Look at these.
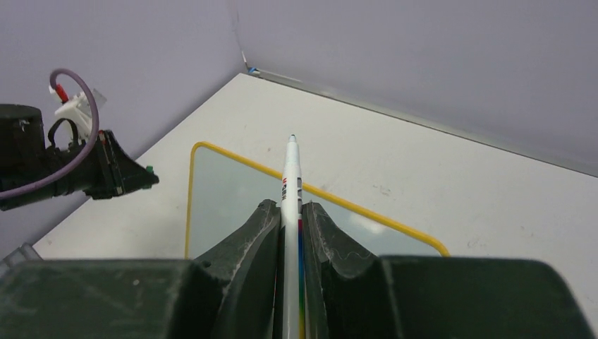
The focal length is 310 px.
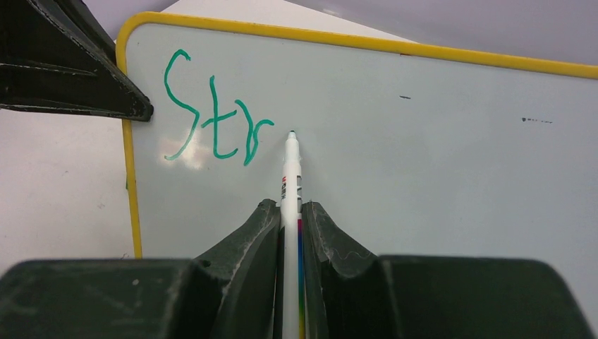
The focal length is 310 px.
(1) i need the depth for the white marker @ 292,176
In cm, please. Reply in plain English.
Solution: Around 14 cm.
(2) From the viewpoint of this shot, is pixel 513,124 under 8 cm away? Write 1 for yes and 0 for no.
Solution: 0
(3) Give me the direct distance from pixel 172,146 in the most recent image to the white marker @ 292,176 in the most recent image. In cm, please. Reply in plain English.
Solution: About 10 cm, straight-line.
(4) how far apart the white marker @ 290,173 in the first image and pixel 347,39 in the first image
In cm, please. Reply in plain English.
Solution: Around 64 cm.
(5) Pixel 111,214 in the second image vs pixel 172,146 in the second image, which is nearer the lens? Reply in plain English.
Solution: Pixel 172,146 in the second image is nearer the lens.
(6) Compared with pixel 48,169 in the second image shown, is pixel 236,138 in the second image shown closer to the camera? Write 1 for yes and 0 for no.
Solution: 1
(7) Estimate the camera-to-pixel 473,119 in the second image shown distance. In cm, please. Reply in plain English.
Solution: Looks like 17 cm.
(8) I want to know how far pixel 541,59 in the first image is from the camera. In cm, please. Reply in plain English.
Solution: About 50 cm.
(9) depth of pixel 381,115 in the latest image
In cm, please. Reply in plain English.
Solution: 18 cm or so.
